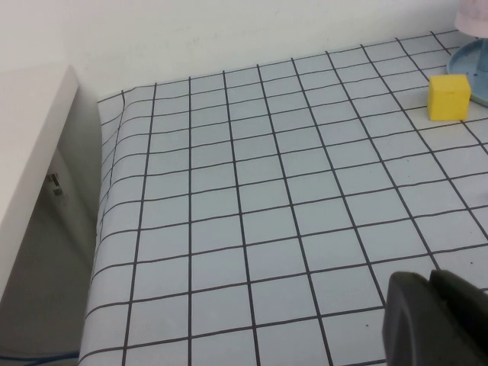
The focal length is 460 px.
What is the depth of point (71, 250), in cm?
89.4
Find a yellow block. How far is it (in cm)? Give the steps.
Pixel: (450, 91)
Endpoints: (449, 75), (449, 120)
Size in pixels = 120 - 75 = 45 px
Actual size ~ 5.0 cm
Depth = focal length * actual size / size in pixels = 460 * 5.0 / 45 = 51.1 cm
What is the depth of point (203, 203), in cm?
48.1
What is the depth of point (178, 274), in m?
0.413
